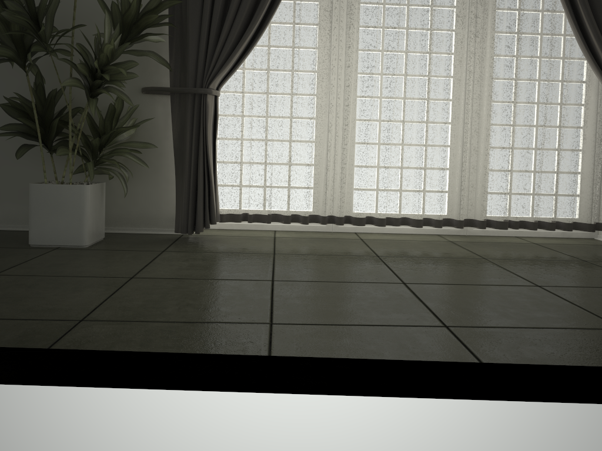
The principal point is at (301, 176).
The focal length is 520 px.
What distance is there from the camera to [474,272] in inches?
102

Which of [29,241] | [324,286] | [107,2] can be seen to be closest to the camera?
[324,286]

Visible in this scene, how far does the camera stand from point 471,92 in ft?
11.6

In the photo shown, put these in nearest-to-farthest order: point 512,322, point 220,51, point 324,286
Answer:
point 512,322 < point 324,286 < point 220,51

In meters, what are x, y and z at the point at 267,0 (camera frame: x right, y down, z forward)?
(-0.21, -1.08, 3.17)

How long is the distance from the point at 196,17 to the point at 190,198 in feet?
3.67

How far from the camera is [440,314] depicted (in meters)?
1.87

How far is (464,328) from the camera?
67.8 inches

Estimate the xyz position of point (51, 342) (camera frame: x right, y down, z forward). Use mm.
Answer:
(-714, 476, 1485)

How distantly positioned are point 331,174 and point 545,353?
2110 millimetres

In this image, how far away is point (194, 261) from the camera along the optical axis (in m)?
2.65

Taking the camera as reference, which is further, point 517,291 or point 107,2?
point 107,2

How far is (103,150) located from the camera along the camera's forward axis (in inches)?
126

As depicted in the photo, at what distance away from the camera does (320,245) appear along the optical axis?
3.22 m

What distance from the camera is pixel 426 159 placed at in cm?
346

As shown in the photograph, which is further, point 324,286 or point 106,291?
point 324,286

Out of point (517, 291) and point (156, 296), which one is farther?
point (517, 291)

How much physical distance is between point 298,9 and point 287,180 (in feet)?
3.67

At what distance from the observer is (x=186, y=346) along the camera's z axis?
1.49 m

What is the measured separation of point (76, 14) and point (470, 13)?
260 centimetres

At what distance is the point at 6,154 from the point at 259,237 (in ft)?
5.78

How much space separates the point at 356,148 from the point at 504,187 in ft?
3.38

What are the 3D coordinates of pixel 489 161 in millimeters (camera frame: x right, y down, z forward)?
(1262, -99, 3478)
